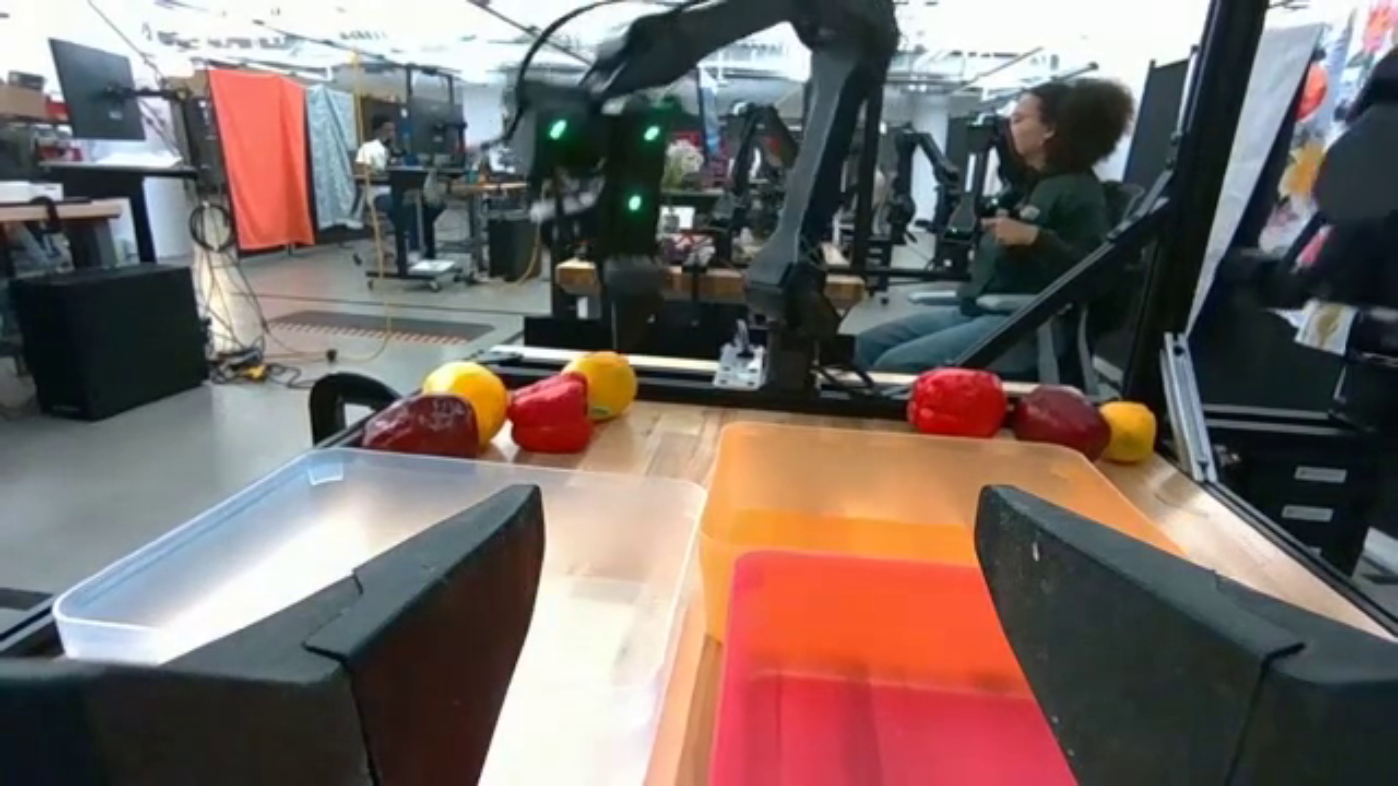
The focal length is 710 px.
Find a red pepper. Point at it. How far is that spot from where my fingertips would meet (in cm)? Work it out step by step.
Where the fingertips would meet: at (769, 522), depth ≈ 11.0 cm
Red pepper: at (957, 405), depth ≈ 66.4 cm
Forward = object depth - fingertip depth = 66.4 - 11.0 = 55.4 cm
Right of the fingertips ≈ 22.9 cm
Down from the fingertips ≈ -1.3 cm
Distance = √(forward² + right² + down²) = √(55.4² + 22.9² + (-1.3)²) = 60.0 cm
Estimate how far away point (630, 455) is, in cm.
63.0
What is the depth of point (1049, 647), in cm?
8.8
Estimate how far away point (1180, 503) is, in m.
0.577
